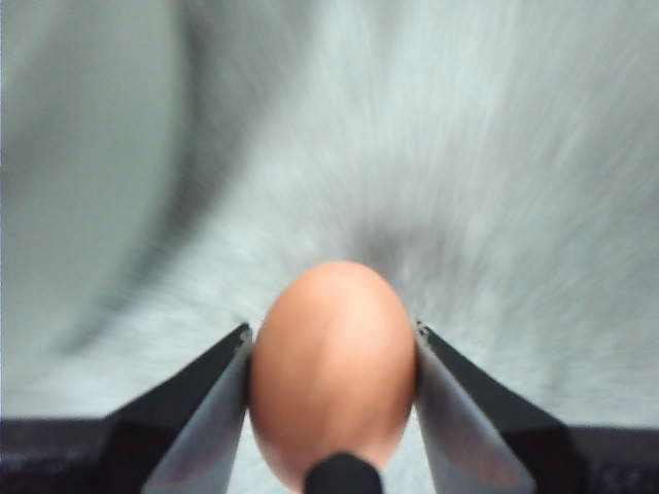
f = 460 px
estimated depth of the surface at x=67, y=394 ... 19.0 cm
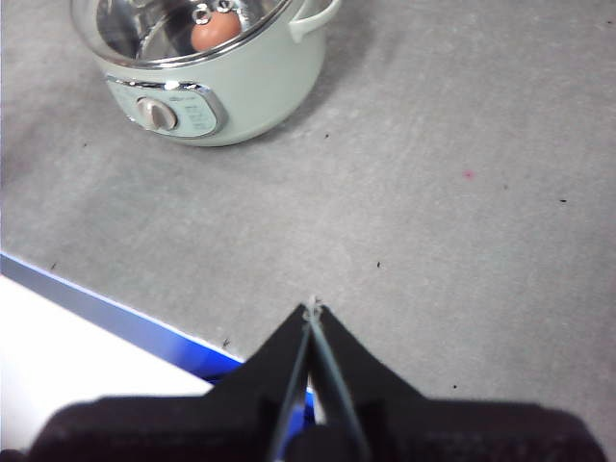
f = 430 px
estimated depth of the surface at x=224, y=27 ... 47.1 cm
